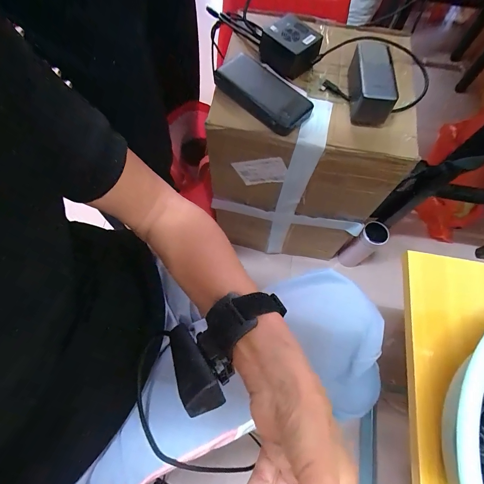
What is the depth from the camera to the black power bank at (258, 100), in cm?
46.3
